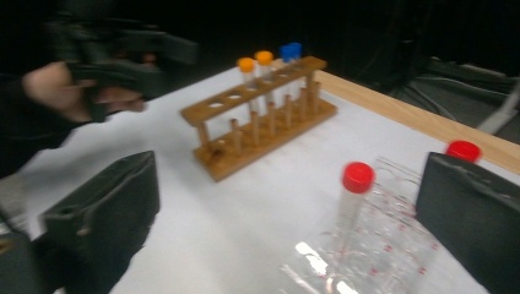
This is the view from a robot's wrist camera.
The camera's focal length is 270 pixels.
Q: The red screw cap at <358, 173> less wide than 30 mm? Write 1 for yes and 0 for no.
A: 1
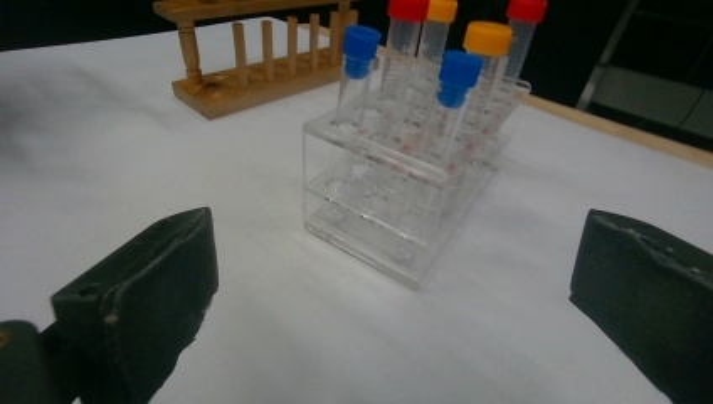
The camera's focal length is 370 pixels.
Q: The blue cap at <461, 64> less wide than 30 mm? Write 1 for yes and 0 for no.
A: 1
